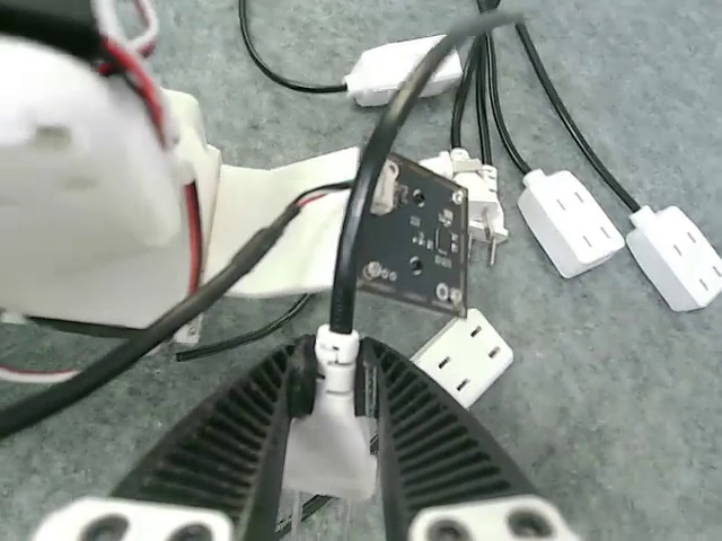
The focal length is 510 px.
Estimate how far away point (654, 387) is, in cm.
25.9
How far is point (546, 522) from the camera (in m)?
0.074
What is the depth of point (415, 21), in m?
0.284
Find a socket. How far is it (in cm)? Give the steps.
Location: (463, 356)
Edges: (440, 330), (492, 383)
Apparent size = √((492 - 440)² + (383 - 330)²) = 74 px
Physical size ≈ 3.4 cm
Depth = focal length × physical size / apparent size = 510 × 3.4 / 74 = 23.4 cm
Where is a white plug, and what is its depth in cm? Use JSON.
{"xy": [329, 443], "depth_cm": 12.4}
